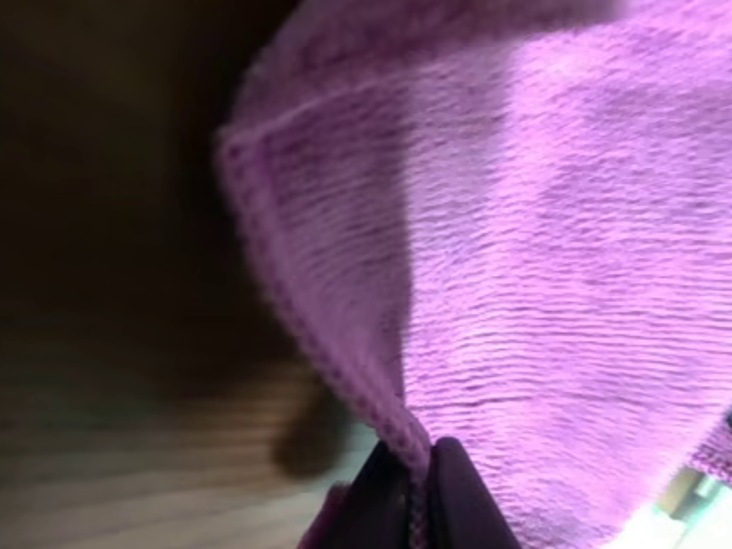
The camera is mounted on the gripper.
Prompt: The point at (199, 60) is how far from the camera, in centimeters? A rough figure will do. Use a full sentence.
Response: In this image, the depth of the point at (199, 60) is roughly 6 centimeters.

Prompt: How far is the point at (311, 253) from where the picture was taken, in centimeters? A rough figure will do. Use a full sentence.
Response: From the viewpoint of this photo, the point at (311, 253) is 8 centimeters away.

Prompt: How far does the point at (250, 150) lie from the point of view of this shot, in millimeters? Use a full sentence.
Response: The camera is separated from the point at (250, 150) by 70 millimeters.

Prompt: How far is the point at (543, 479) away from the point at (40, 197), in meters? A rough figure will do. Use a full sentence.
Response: Between the point at (543, 479) and the point at (40, 197), the distance is 0.11 meters.

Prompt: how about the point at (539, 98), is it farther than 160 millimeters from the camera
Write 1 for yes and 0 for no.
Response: 0

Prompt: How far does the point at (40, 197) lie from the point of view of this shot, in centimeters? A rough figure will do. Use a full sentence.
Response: Looking through the camera, the point at (40, 197) is about 6 centimeters away.

